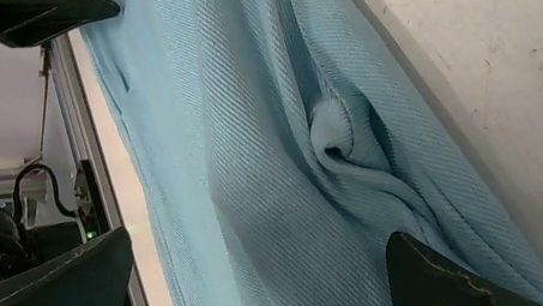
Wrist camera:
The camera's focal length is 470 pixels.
Q1. In the direction the gripper is pointing, how far off is the cloth at x=243, y=172?
A1. Something like 25 mm.

Q2. gripper pushed 60 mm where it points... still short of the small bunched wrinkle at x=337, y=130? True or false?
A2. False.

Q3. How far is the small bunched wrinkle at x=337, y=130 displaced sideways from the gripper fingers?
A3. Around 25 mm to the right.

Q4. How far must I translate sideways so my jaws align with the cloth at x=243, y=172?
A4. Estimate: 6 mm to the left.

